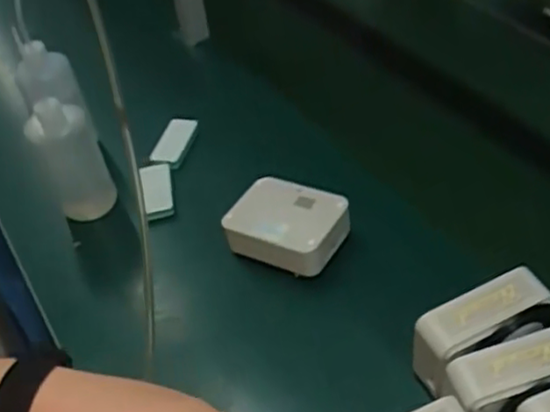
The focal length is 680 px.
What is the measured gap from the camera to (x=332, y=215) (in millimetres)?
750

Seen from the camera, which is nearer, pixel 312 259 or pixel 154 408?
pixel 154 408

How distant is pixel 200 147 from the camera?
911 mm

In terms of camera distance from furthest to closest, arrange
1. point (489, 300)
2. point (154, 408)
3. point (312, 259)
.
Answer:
point (312, 259) > point (489, 300) > point (154, 408)

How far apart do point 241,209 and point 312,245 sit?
99 millimetres

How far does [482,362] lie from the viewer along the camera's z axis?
0.563 metres

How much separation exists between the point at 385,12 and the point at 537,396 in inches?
34.39

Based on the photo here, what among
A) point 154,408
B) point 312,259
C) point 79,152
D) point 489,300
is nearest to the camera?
point 154,408

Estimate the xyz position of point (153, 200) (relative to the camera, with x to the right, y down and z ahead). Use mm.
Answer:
(-163, -7, 923)

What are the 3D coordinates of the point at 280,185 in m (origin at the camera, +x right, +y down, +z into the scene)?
(0.006, -0.024, 0.788)

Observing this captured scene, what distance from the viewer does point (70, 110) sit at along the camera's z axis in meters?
0.824

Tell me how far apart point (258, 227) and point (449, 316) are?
0.806 ft

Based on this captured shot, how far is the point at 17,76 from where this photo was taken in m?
0.913

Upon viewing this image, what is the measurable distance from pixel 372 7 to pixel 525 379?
0.847 m

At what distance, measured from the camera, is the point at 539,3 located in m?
0.998

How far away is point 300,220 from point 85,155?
0.934ft

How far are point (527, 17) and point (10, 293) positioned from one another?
1020mm

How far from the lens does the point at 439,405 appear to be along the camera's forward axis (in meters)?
0.540

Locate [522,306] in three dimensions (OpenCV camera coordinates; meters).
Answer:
(0.217, 0.088, 0.592)

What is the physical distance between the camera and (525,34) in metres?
1.002

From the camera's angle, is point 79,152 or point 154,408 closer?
point 154,408

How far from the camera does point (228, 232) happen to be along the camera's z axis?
75.8cm

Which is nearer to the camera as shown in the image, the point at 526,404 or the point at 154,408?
the point at 154,408
